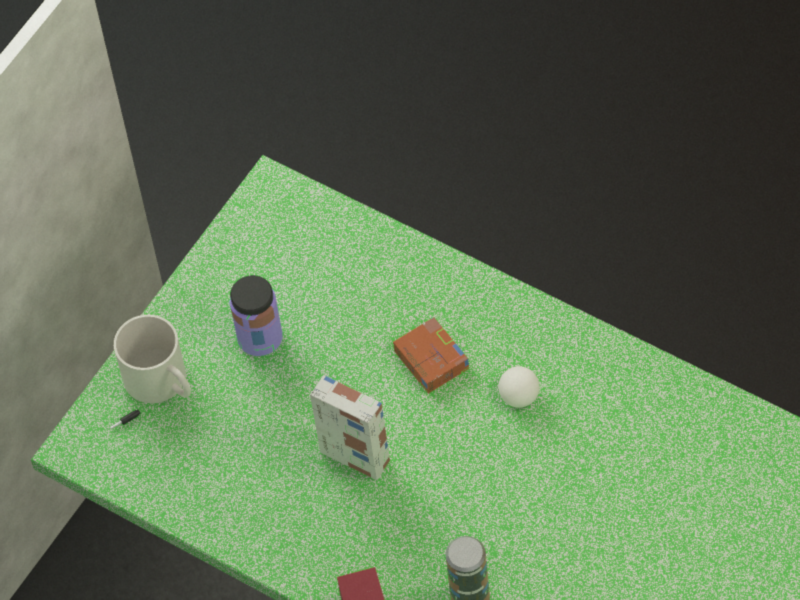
**From the camera's point of view, how much farther is the surface at x=140, y=555 than the box at x=350, y=427?**
~103 centimetres.

**Taking depth into account, what's the distance between the ball at x=519, y=387 and the box at x=350, y=427?**
~26 centimetres.

**How far back from the lens is the ball at x=519, y=387?**
~453 centimetres.

**Which one's further back, the can at x=467, y=569 or the surface at x=512, y=266?**
The surface at x=512, y=266.

**How far are the mug at x=151, y=359 and the surface at x=35, y=26 from each other?**
~50 centimetres.

**I'm wondering how far the surface at x=654, y=419 is from the can at x=467, y=569.**
~41 centimetres.

**Looking at this photo, what's the depth of the mug at x=151, y=359?**
~465 centimetres.

**Can you tell how far the surface at x=35, y=26 is from the camera?**
~466 centimetres.

